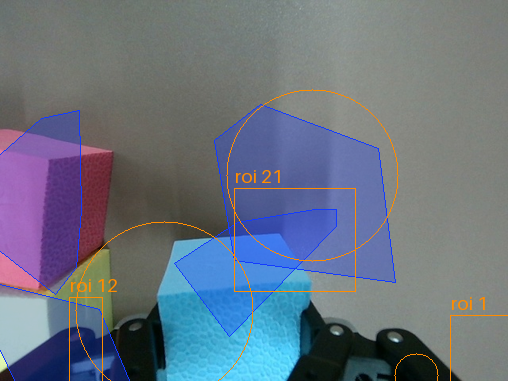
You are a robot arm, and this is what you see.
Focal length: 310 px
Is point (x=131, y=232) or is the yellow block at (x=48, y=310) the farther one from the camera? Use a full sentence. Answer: Comparing point (x=131, y=232) with the yellow block at (x=48, y=310), the object at greater depth is point (x=131, y=232).
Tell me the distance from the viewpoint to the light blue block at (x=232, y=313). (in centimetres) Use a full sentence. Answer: Along the camera's viewing axis, the light blue block at (x=232, y=313) is 11.9 centimetres out.
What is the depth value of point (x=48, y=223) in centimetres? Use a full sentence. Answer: The camera sees point (x=48, y=223) at a depth of 13.3 centimetres.
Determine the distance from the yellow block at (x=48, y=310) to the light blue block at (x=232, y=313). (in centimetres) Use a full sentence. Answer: The yellow block at (x=48, y=310) and the light blue block at (x=232, y=313) are 8.6 centimetres apart.
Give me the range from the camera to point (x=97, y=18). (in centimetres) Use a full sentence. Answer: From the viewpoint of this photo, point (x=97, y=18) is 16.9 centimetres away.
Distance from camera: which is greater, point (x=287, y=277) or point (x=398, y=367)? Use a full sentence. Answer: Comparing point (x=287, y=277) with point (x=398, y=367), the object at greater depth is point (x=287, y=277).
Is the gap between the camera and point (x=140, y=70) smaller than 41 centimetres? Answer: yes
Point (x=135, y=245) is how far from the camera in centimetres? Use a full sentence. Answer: The range from the camera to point (x=135, y=245) is 19.3 centimetres.
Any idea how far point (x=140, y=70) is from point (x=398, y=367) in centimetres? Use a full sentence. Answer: The real-world distance between point (x=140, y=70) and point (x=398, y=367) is approximately 18.4 centimetres.
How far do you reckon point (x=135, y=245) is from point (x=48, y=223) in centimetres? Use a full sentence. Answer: Point (x=135, y=245) and point (x=48, y=223) are 6.5 centimetres apart.
